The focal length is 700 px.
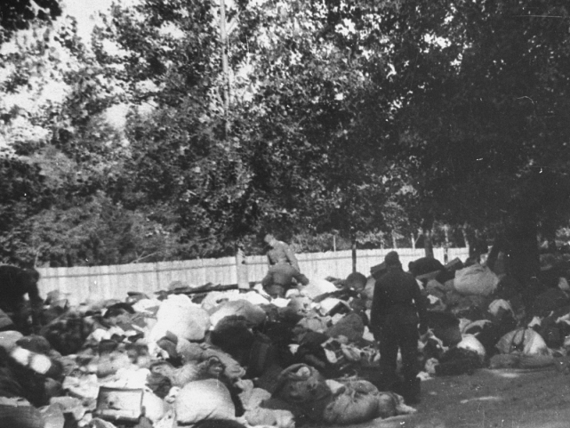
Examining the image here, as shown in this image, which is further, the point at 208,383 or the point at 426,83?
the point at 426,83

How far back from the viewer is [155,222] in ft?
46.9

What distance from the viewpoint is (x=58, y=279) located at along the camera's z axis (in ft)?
50.2

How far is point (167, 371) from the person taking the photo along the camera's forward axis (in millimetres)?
6914

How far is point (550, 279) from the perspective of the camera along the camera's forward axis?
1204 centimetres

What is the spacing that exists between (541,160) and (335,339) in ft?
15.4

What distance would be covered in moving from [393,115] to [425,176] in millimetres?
1204

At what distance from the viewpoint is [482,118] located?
11151 millimetres

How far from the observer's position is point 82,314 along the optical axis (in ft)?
28.3

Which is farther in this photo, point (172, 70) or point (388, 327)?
point (172, 70)

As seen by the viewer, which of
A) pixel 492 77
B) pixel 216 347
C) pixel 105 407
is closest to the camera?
pixel 105 407

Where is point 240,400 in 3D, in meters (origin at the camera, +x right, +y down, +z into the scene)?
(-0.43, 1.79, 6.68)

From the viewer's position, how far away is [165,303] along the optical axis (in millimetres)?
8417

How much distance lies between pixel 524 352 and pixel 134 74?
27.9 ft

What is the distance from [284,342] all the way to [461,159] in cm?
521

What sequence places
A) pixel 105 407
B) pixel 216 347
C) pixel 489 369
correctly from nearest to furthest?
pixel 105 407
pixel 216 347
pixel 489 369

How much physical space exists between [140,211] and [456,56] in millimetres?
7304

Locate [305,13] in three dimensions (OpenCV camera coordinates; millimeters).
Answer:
(371, -3622, 12636)

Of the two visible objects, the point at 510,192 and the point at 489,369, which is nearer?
the point at 489,369

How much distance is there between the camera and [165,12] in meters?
13.0

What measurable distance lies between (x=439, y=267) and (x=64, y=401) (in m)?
8.32

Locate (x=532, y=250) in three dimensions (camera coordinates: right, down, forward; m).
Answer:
(4.40, 0.65, 12.28)

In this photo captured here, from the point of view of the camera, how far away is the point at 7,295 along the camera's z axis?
7.47 meters
